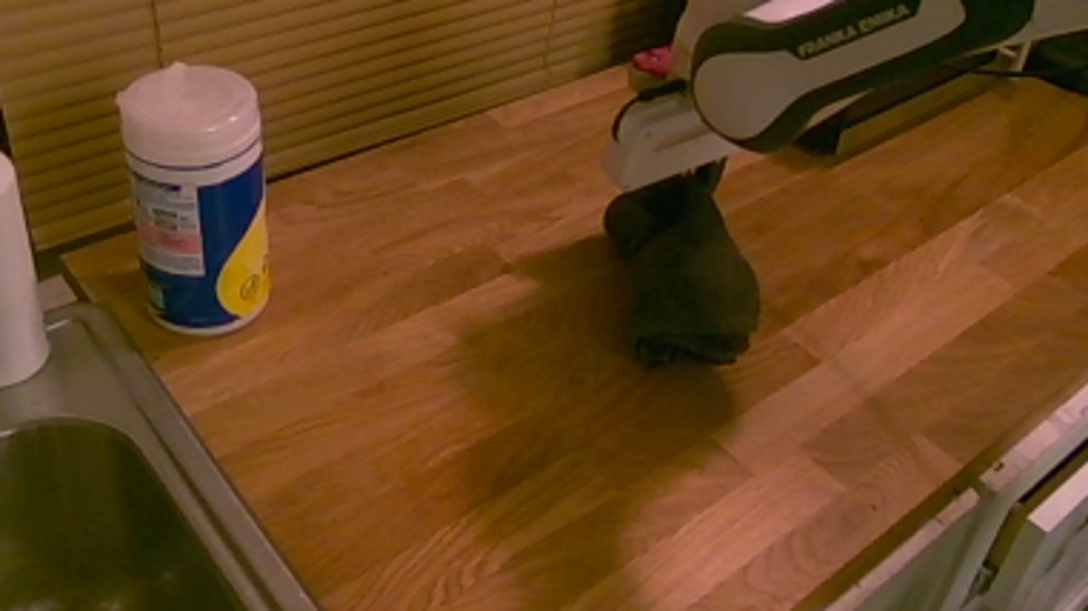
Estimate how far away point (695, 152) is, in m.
0.989
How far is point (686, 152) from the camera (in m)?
0.983
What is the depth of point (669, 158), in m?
0.975
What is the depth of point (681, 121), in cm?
94.8
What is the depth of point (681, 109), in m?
0.944
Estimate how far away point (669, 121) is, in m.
0.941
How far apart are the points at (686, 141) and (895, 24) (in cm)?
29.9
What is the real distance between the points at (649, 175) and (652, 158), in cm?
2.0
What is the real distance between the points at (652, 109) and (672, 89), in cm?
2.3
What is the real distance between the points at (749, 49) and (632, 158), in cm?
20.2
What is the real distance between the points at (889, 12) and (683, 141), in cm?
29.8
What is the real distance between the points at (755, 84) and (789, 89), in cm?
2.4
